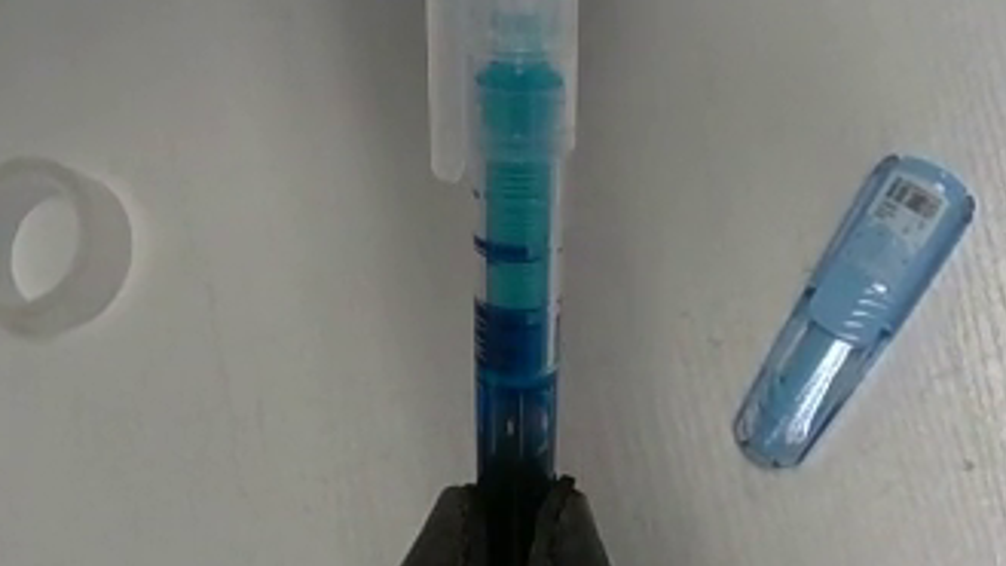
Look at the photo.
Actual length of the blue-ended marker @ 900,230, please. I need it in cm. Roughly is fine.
9 centimetres
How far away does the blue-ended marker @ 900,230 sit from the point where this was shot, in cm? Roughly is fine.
30 centimetres
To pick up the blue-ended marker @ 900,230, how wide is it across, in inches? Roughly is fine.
1 inch
